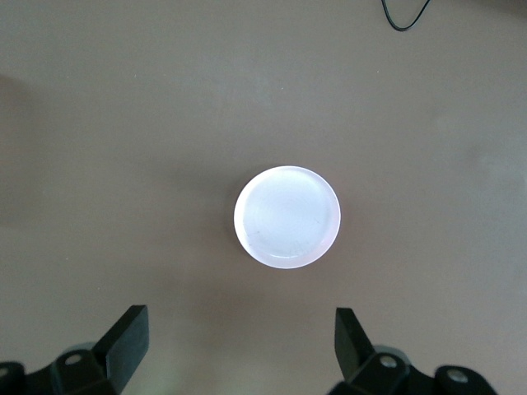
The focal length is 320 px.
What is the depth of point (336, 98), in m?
0.53
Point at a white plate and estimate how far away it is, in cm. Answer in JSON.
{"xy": [288, 209], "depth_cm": 56.6}
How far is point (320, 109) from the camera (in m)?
0.54
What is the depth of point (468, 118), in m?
0.55
